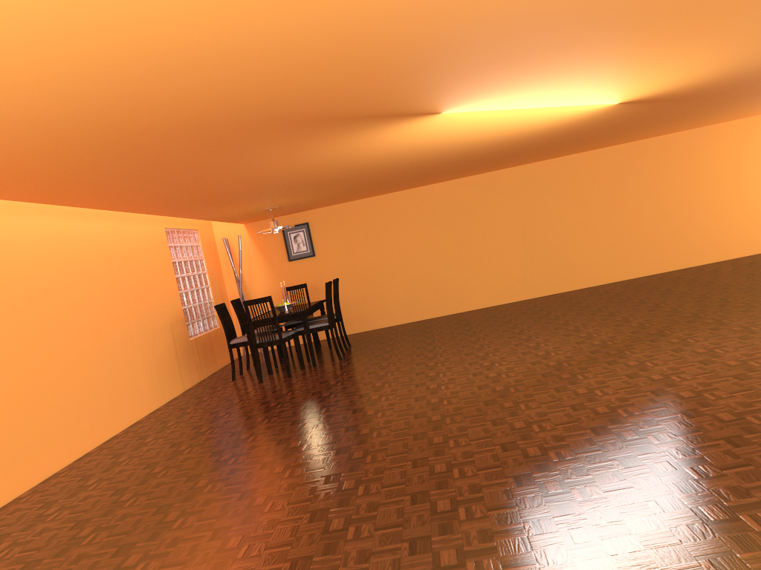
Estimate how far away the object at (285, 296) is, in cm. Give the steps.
Edge pixels: (281, 281), (287, 311)
True size ≈ 31.4 cm
Size in the image = sqrt((287 - 281)^2 + (311 - 281)^2) = 31 px
Focal length ≈ 660 px
Distance = focal length * true size / size in the image = 660 * 31.4 / 31 = 668.5 cm
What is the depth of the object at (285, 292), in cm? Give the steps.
Edge pixels: (282, 281), (290, 304)
True size ≈ 27.4 cm
Size in the image = sqrt((290 - 282)^2 + (304 - 281)^2) = 24 px
Distance = focal length * true size / size in the image = 660 * 27.4 / 24 = 753.5 cm
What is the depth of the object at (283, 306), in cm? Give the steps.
Edge pixels: (275, 307), (299, 309)
True size ≈ 26.1 cm
Size in the image = sqrt((299 - 275)^2 + (309 - 307)^2) = 24 px
Distance = focal length * true size / size in the image = 660 * 26.1 / 24 = 717.8 cm
